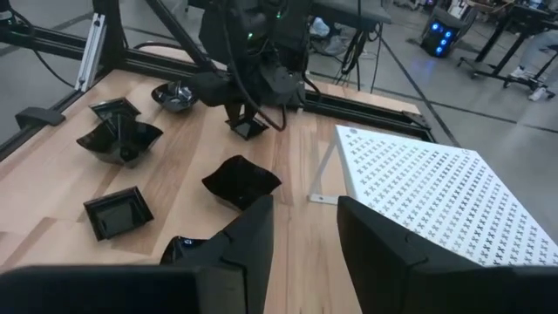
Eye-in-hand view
If you had to point to where the square black mini plate at [119, 213] is, would you point left or right of centre? Return JSON.
Answer:
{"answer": "left"}
With col = int(2 * x / width), which index would the square black mini plate at [119, 213] get, column 1 or column 0? Return JSON.
Answer:
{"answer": "column 0"}
